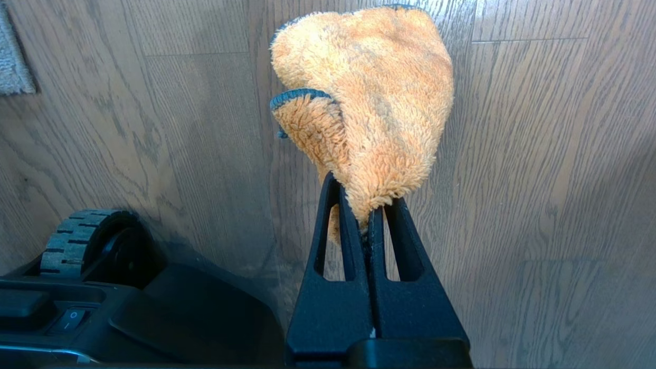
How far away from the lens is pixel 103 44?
0.402 meters

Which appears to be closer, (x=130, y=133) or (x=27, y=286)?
(x=27, y=286)

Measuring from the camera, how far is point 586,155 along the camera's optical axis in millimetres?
437

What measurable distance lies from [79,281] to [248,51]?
0.324m

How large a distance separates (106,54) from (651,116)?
2.202 ft

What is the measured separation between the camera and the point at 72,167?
1.574 ft

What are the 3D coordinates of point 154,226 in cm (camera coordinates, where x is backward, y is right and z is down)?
(-51.9, -26.7, 6.5)

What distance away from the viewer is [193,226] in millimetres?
515

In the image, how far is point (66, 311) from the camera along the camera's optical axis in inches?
13.25

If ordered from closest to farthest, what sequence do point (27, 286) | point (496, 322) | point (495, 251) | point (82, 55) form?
point (27, 286) → point (82, 55) → point (495, 251) → point (496, 322)

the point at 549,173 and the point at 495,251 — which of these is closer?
the point at 549,173

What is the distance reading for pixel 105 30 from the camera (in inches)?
15.57

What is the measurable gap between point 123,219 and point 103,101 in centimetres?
15.9

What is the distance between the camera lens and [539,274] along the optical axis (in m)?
0.526

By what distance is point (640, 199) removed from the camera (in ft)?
1.508

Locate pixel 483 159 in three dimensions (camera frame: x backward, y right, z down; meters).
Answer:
(-0.445, 0.205, -0.034)

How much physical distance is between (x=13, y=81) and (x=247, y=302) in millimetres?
421

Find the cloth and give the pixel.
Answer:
[372,95]
